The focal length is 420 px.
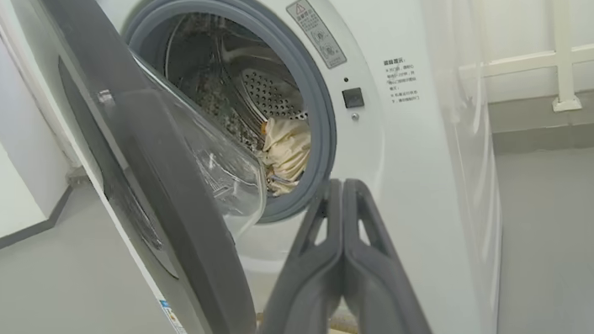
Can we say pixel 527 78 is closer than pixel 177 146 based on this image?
No

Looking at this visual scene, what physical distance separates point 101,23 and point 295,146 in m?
0.38

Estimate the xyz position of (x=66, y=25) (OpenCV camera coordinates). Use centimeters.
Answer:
(-15.0, -9.3, 27.7)

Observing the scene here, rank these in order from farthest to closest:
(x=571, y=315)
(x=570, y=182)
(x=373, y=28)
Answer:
1. (x=570, y=182)
2. (x=571, y=315)
3. (x=373, y=28)

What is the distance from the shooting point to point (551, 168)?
3.425 ft

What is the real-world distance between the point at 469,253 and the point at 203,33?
0.51 meters

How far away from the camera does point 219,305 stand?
0.30 m

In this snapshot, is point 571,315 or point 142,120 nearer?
point 142,120

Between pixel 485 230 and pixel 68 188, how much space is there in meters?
2.05

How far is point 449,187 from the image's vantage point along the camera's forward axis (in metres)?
0.44

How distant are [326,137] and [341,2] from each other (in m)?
0.16

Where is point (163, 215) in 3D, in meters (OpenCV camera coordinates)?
(-0.086, 0.031, 0.273)

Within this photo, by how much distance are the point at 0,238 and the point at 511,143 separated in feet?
6.65

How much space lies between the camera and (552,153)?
1.11 meters

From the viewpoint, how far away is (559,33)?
1098 mm

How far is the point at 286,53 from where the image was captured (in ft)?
1.54

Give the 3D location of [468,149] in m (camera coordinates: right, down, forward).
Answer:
(0.218, -0.022, 0.511)

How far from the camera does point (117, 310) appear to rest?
3.626ft

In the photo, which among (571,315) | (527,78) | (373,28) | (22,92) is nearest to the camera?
(373,28)

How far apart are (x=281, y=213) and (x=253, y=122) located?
0.18 m

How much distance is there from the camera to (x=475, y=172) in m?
0.57

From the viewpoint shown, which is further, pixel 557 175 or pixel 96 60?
pixel 557 175

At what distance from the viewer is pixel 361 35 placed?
1.335 ft
